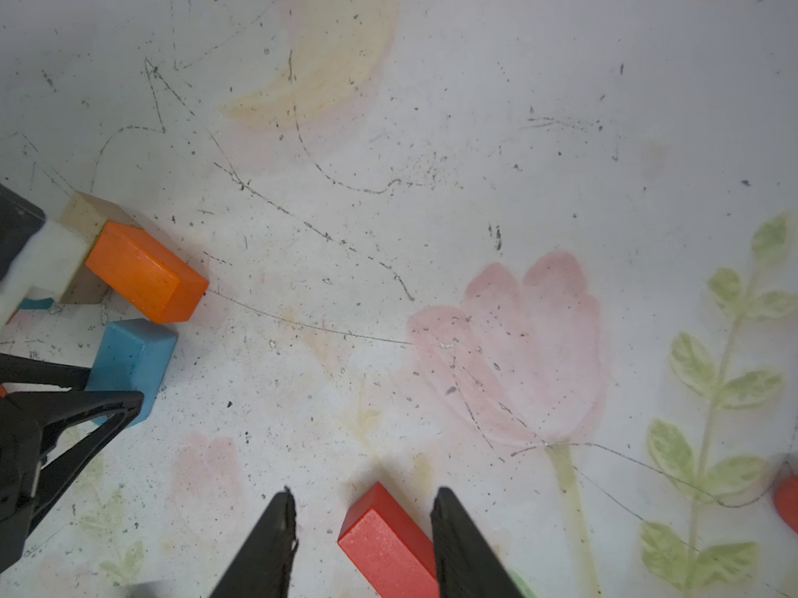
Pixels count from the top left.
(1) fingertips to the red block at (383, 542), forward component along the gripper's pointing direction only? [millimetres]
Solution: Roughly 55 millimetres ahead of the tips.
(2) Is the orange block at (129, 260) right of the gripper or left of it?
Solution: Pretty sure it's left.
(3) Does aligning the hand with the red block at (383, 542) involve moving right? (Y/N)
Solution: Y
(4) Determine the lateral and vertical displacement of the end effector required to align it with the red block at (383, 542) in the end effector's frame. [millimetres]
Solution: Move the gripper 12 millimetres to the right and 98 millimetres down.
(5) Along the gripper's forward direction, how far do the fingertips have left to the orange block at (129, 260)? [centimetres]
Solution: About 13.9 centimetres, forward only.
